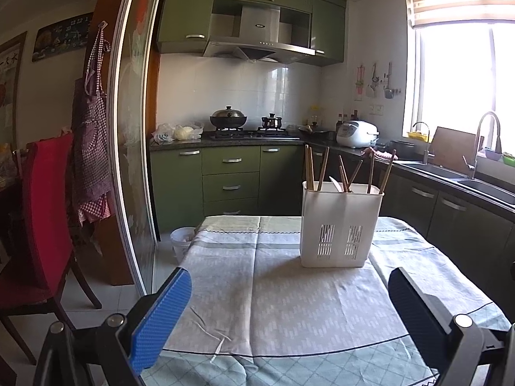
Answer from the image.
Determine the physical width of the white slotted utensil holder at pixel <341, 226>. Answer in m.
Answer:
0.136 m.
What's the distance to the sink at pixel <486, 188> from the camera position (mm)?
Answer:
986 mm.
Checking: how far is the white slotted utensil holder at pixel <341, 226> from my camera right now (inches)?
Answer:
16.4 in.
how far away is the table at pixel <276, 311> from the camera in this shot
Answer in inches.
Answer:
13.2 in.
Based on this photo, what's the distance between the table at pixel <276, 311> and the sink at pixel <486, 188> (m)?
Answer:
1.305 m.
